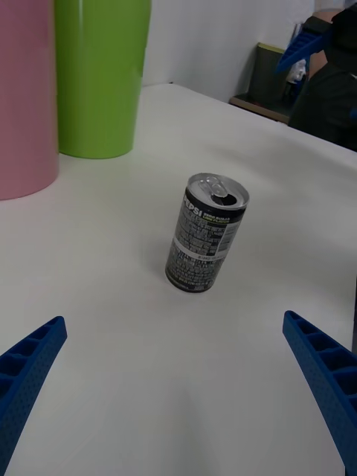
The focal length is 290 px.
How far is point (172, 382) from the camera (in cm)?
21.3
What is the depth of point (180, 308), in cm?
26.6
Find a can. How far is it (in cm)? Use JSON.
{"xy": [210, 213], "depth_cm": 22.4}
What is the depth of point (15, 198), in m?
0.340
